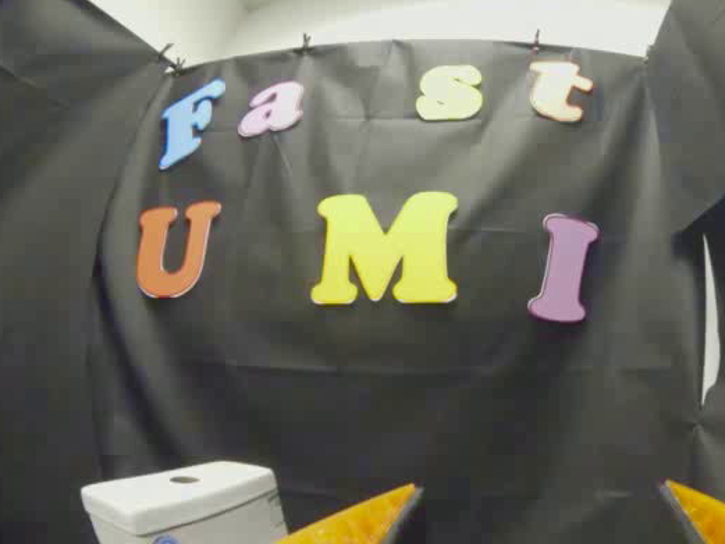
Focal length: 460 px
The actual distance between the spot at (291,50) and the black cloth wall @ (482,408) is close to 1.54 m.
Along the camera's viewing axis, the spot at (586,512) is 0.90 m out.
The segment joining the spot at (586,512) and the spot at (575,227) has a length of 0.88 m.
The actual distance between the spot at (316,34) and the spot at (290,498) is close to 1.77 m.
